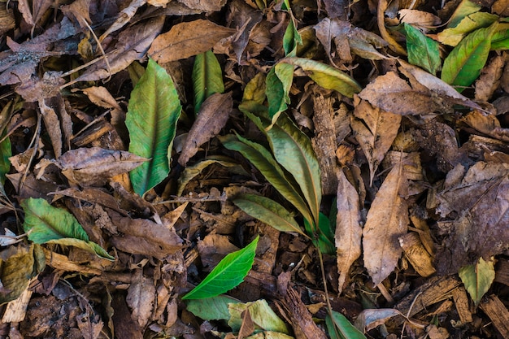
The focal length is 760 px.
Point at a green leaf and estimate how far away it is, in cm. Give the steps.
Position in the image: (153, 126)
Endpoints: (141, 194), (156, 63)
Size in the image = √((156 − 141)² + (194 − 63)²) = 132 px
Real size ≈ 9.0 cm
Distance = focal length × real size ÷ size in the image = 760 × 9.0 ÷ 132 = 51.8 cm
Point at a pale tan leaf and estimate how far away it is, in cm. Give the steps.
Position in the image: (347, 227)
Endpoints: (339, 293), (344, 173)
Size in the image = √((344 − 339)² + (293 − 173)²) = 120 px
Real size ≈ 8.3 cm
Distance = focal length × real size ÷ size in the image = 760 × 8.3 ÷ 120 = 52.6 cm
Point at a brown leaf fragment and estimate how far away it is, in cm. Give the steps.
Position in the image: (385, 226)
Endpoints: (375, 284), (398, 164)
Size in the image = √((398 − 375)² + (284 − 164)²) = 122 px
Real size ≈ 8.4 cm
Distance = focal length × real size ÷ size in the image = 760 × 8.4 ÷ 122 = 52.3 cm
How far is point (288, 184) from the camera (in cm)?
52.4
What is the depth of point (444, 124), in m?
0.530
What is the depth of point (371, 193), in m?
0.534
